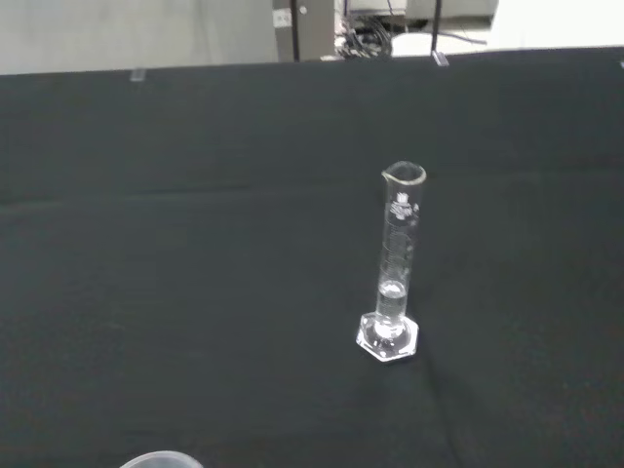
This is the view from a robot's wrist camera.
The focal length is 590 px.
(1) Camera distance of the point at (585, 454)? Measure in cm. Number only.
Solution: 48
(2) The point at (272, 46) is it farther from camera than the graduated cylinder at (395, 266)?
Solution: Yep
(3) Depth estimate for the point at (156, 257), please. Measure in cm. Number only.
Solution: 66
